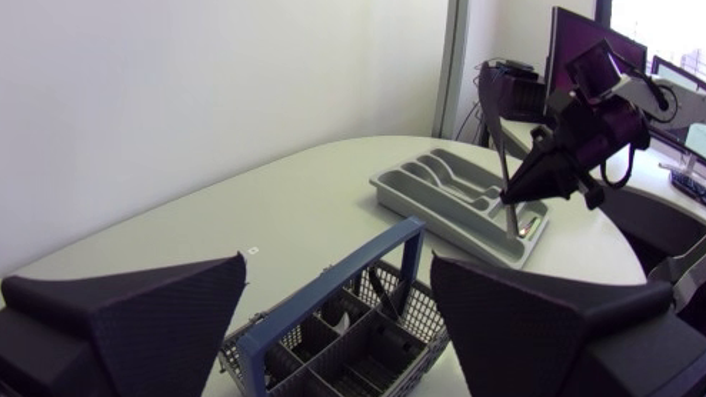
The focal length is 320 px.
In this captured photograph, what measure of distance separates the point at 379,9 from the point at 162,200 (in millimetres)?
860

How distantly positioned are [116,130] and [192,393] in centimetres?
64.9

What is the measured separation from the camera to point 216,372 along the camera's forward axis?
1.160 feet

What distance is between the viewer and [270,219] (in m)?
0.643

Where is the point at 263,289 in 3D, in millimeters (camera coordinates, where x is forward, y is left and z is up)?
(488, 140, -146)

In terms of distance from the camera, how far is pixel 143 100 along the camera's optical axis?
1.762 feet

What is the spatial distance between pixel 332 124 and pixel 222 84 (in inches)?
15.78

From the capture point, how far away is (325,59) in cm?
85.7

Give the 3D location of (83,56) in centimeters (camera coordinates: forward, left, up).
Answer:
(39.8, 49.5, 25.6)

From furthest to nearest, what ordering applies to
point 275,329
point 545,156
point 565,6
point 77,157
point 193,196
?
point 565,6 > point 193,196 > point 77,157 > point 545,156 > point 275,329

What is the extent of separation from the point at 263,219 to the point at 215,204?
0.418ft

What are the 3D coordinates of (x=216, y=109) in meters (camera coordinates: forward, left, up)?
(0.677, 0.313, 0.203)

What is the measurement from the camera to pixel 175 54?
0.547m

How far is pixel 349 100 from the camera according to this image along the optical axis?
1.002 meters

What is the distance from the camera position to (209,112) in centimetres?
66.6

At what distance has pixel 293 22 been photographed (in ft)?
2.380

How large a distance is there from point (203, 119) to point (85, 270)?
423 millimetres

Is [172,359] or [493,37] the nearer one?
[172,359]

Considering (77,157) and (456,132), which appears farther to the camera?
(456,132)

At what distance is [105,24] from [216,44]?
0.260m

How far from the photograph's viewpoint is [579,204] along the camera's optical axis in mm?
748

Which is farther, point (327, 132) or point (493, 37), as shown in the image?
point (493, 37)

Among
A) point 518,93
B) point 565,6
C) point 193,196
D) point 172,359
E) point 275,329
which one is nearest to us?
point 172,359
